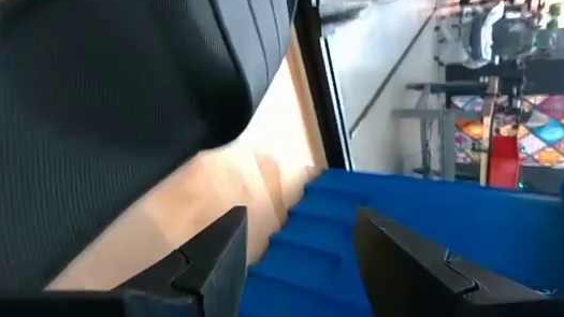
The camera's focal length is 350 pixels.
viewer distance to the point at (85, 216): 13.4 cm.
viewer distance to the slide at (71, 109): 12.4 cm.
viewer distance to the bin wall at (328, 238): 25.8 cm.
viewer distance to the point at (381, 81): 298.2 cm.
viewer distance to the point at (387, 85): 311.2 cm.
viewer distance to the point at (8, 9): 10.8 cm.
